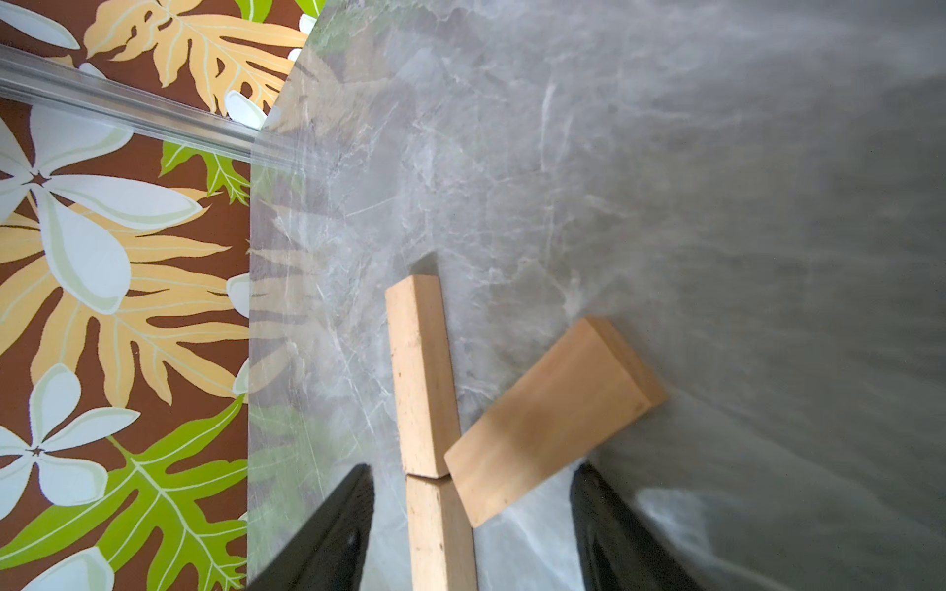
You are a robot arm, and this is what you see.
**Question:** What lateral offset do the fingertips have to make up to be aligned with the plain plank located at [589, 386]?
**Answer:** It comes to 0.029 meters to the right.

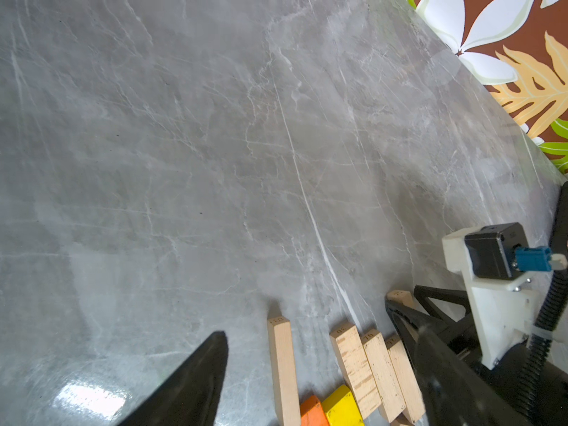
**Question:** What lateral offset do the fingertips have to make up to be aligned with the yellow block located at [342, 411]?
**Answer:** It comes to 0.019 meters to the right.

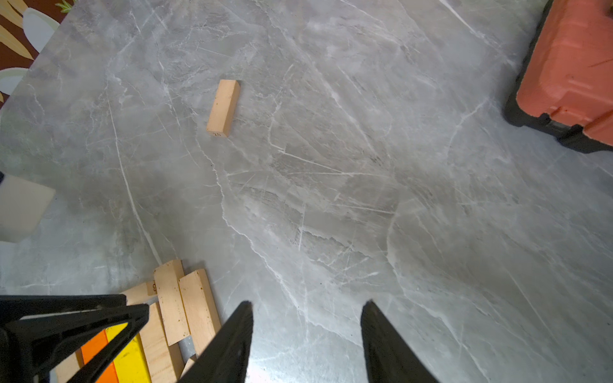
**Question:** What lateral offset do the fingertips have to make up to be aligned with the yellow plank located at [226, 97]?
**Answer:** It comes to 0.107 meters to the left.

